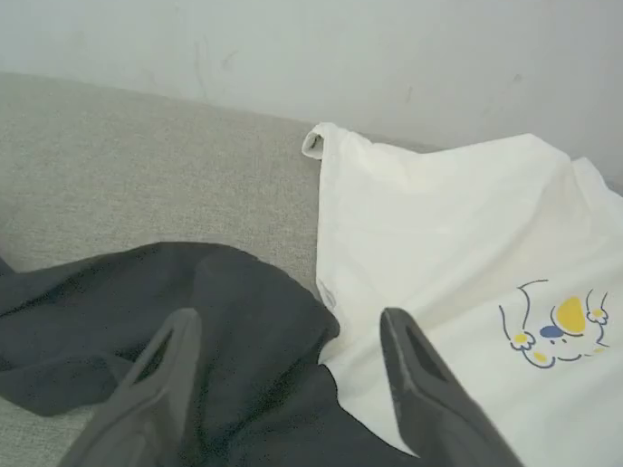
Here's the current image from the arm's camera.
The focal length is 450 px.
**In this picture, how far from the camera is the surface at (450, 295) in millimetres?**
Approx. 254 millimetres

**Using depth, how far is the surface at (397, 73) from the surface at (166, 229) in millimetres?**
Approx. 403 millimetres

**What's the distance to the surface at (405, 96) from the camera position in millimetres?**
Approx. 583 millimetres

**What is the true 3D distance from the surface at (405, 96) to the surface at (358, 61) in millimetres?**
Approx. 77 millimetres

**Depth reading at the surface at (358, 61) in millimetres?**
Approx. 556 millimetres

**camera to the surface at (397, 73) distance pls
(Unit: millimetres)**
Approx. 565 millimetres

